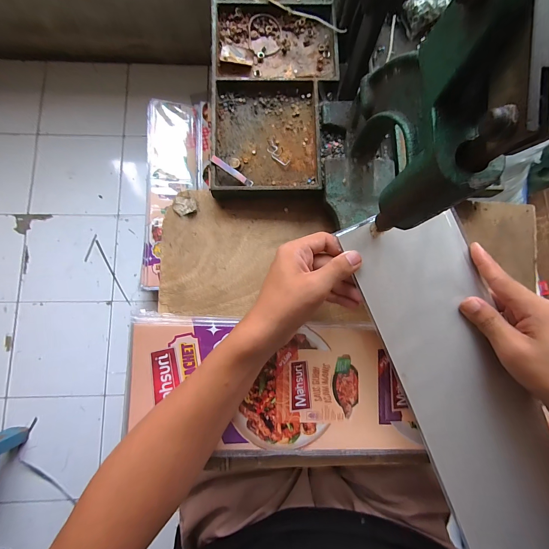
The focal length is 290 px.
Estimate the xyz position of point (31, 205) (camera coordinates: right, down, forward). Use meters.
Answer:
(-0.944, -0.269, 1.111)

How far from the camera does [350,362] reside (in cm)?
31.4

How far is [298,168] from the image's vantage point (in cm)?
35.3

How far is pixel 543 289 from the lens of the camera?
3.619ft

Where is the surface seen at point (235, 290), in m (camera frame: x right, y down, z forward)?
(-0.047, 0.019, 0.346)

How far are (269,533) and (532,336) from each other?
1.284 feet

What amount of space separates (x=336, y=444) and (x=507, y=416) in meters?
0.181

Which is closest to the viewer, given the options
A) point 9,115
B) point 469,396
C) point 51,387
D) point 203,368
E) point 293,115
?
point 203,368

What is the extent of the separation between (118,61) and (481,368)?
1.683 m

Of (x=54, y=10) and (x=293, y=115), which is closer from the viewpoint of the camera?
(x=293, y=115)

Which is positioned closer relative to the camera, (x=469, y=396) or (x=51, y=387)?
(x=469, y=396)

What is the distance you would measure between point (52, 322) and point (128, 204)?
505 millimetres

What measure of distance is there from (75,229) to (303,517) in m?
1.181

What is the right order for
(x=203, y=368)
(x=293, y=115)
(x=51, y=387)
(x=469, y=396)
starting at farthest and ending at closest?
(x=51, y=387) > (x=293, y=115) > (x=469, y=396) > (x=203, y=368)

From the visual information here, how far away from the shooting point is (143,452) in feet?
0.745

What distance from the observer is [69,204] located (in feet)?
3.633

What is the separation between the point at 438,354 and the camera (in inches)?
11.38

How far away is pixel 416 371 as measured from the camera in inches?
11.23

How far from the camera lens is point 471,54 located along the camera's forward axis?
131mm

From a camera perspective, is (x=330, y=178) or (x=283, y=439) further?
(x=330, y=178)

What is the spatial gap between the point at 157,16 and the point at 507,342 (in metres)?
1.420

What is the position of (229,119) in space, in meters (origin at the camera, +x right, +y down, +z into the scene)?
(-0.056, -0.195, 0.359)

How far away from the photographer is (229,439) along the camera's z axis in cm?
29.9
